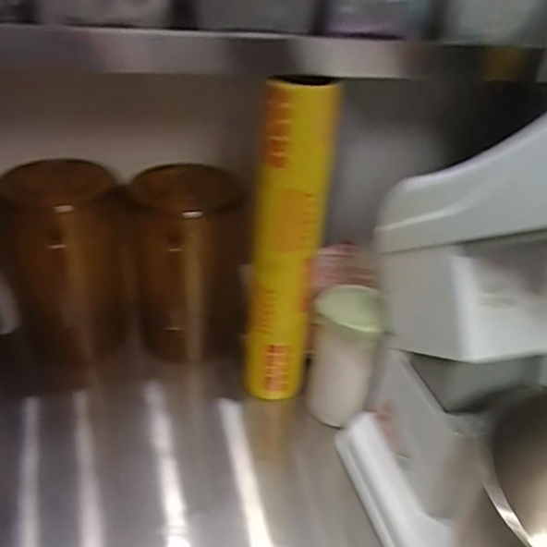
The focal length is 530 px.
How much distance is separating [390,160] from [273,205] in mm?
374

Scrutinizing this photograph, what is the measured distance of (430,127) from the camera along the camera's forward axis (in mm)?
920

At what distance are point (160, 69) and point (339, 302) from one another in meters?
0.370

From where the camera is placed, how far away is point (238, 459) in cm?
73.5

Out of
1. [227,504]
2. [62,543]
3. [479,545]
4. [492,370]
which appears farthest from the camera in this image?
[227,504]

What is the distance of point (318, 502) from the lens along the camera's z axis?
0.730 meters

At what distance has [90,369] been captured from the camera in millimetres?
893

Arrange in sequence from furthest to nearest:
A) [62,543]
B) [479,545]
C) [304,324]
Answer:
[304,324] > [62,543] > [479,545]

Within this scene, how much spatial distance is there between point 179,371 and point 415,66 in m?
0.593

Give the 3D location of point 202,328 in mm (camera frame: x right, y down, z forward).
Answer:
(-116, 90, 874)

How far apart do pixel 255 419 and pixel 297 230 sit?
319 mm

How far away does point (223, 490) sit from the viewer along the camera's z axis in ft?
2.272

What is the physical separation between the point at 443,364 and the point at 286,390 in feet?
1.011

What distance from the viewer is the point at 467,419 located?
56.3 centimetres

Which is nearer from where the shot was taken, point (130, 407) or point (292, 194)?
point (292, 194)

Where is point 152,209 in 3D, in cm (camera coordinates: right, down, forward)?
(-16.0, -8.5, 70.8)

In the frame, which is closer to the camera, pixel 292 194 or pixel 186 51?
pixel 186 51

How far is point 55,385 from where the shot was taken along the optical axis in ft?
2.974

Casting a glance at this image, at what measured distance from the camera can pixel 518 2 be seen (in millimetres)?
619

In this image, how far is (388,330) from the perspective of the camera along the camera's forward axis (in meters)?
0.661

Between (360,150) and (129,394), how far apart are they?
0.534 metres

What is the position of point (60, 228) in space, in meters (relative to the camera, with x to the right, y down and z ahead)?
(-0.286, -0.060, 0.714)

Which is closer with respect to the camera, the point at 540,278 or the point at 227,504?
the point at 540,278
